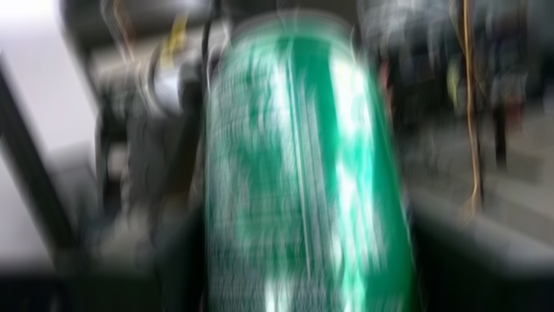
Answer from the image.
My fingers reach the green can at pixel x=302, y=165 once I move 0.2 in to the left, 1.1 in up and 1.1 in back.
